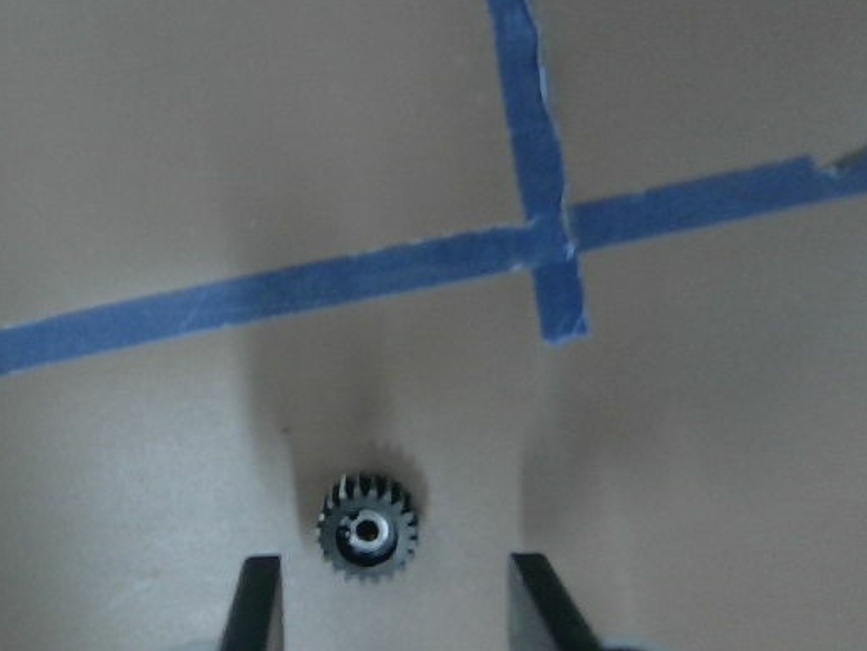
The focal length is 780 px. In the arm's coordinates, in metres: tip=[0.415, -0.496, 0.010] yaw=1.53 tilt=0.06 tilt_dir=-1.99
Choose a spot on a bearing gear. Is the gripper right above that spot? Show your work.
Bearing gear: at (366, 532)
Going straight down, the gripper lands at: (394, 574)
Gap right in the image ≈ -0.005 m
Gap up in the image ≈ 0.012 m
Image right, in the arm's axes = (cos(yaw), sin(yaw)) = (cos(1.53), sin(1.53)) = (0.041, 0.999)
Image up, in the arm's axes = (-sin(yaw), cos(yaw)) = (-0.999, 0.041)
Move = gap right × image right + gap up × image up = -0.005 × (0.041, 0.999) + 0.012 × (-0.999, 0.041) = (-0.012, -0.005) m
Target = tip + move = (0.415, -0.496) + (-0.012, -0.005) = (0.403, -0.501) m
Length of the move = √((-0.012)² + (-0.005)²) = 0.013 m
Lined up (within 0.02 m)? 0.013 < 0.02, so yes
